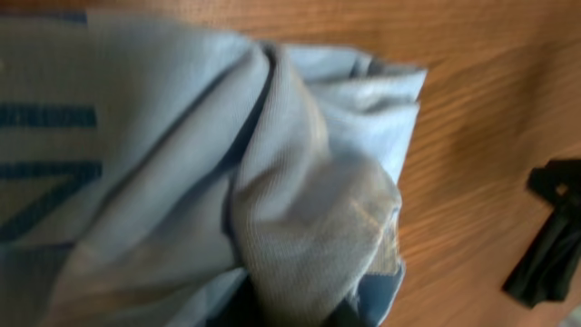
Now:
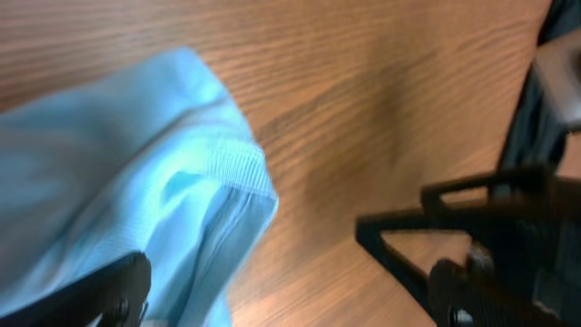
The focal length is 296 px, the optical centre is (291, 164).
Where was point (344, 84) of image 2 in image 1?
[512, 51]
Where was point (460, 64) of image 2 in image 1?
out of view
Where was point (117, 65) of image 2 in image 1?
out of view
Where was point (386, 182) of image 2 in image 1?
[508, 151]
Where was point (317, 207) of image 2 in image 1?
[458, 159]
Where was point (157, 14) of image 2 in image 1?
out of view
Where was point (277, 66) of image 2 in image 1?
[475, 23]
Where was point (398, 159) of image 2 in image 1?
[523, 132]
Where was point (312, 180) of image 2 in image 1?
[463, 134]
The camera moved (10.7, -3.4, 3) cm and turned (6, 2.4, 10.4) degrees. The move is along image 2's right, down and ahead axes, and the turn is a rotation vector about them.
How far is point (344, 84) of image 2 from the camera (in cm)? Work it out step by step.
In image 1: (512, 51)
Lens distortion: small
With the camera's turn undone = (512, 51) rotated by (-6, -2.4, -10.4) degrees = (466, 54)
Parallax in x = 466 - 344 = 122 px
Pixels from centre = 466 - 291 = 175 px
Depth = (focal length * move right - pixels from centre * move ahead) / parallax = (296 * 10.7 - 175 * 3) / 122 = (3167.2 - 525) / 122 = 2642.2 / 122 = 21.7 cm
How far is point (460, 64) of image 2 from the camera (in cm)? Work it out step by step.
In image 1: out of view, so can't triangulate
Estimated depth: about 28.2 cm
